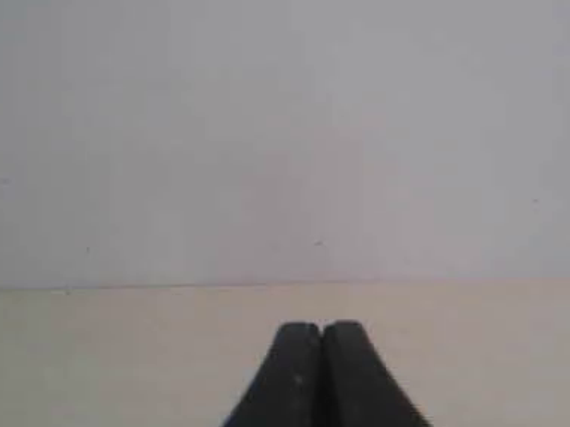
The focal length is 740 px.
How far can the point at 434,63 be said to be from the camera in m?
0.640

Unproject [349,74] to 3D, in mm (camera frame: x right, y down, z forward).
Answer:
(58, -125, 656)

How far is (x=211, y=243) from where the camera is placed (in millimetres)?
750

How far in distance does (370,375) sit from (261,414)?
17 millimetres

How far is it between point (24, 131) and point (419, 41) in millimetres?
391

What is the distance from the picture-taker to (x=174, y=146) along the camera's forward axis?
0.714 m

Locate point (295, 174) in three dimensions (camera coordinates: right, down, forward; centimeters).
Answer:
(1.0, -3.7, 70.5)

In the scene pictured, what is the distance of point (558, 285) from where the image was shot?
0.686 metres

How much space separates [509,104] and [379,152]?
0.407 ft

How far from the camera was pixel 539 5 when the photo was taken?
60.6 cm

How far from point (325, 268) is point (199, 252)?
129mm

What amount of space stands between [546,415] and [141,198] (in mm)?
426

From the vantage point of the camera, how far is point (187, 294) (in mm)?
737

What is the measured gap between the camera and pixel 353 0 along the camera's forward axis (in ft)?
2.058

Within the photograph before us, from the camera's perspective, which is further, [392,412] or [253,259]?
[253,259]

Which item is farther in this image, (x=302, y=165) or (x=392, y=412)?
(x=302, y=165)

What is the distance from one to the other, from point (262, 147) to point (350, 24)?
144 mm

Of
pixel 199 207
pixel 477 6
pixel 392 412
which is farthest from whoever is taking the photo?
pixel 199 207

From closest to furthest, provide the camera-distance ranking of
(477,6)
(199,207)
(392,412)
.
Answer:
(392,412), (477,6), (199,207)

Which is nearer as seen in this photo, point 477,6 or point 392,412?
point 392,412

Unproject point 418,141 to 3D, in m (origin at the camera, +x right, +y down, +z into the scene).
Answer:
(0.123, -0.066, 0.672)

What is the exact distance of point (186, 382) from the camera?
589 mm

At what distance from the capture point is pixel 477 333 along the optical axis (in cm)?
61.6
